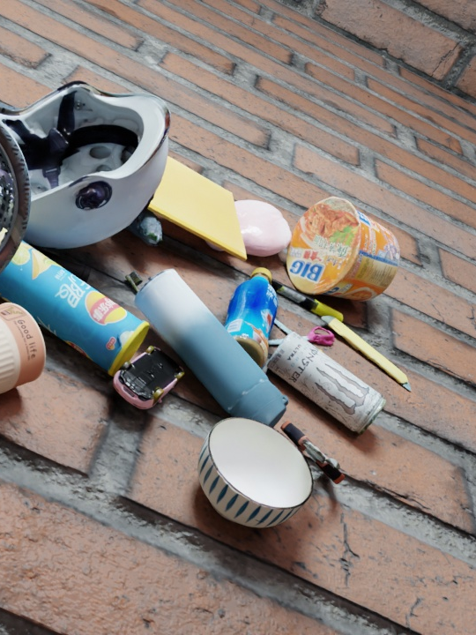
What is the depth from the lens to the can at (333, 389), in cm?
101.7
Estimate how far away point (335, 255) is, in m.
1.18
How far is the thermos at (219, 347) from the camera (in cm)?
93.3
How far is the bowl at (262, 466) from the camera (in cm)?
81.4
